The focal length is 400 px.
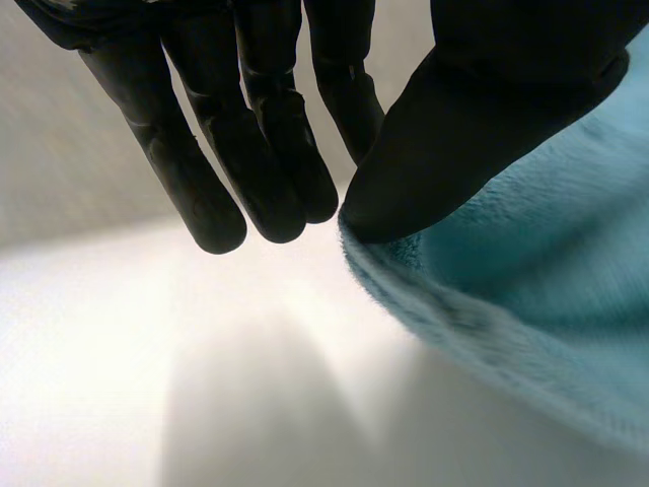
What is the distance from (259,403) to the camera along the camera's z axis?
0.30 m

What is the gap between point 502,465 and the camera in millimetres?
262

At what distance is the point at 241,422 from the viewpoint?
0.29m

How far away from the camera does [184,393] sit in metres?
0.31

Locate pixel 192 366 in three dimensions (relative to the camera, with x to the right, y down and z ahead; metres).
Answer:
(-0.111, 0.100, 0.329)

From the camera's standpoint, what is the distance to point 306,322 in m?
0.37

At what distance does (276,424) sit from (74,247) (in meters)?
0.48

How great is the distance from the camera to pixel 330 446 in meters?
0.27

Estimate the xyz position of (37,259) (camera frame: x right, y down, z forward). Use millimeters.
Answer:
(-408, 17, 557)

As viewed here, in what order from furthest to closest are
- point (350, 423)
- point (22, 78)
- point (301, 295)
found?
point (22, 78) > point (301, 295) > point (350, 423)

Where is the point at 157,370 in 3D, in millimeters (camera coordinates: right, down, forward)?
(-138, 102, 326)

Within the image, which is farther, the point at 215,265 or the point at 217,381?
the point at 215,265

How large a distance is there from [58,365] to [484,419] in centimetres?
34.7

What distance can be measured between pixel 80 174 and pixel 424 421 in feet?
2.06

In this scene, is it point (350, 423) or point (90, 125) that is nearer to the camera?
point (350, 423)

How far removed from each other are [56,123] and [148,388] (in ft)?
1.64

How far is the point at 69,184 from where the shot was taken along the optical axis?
0.63 m

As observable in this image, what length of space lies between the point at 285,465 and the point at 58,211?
593mm

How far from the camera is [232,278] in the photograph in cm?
45.4

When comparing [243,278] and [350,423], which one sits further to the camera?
[243,278]

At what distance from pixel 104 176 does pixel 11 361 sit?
0.38 metres

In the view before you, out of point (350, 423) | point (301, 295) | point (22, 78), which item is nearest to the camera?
point (350, 423)

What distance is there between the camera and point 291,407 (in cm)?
29.8
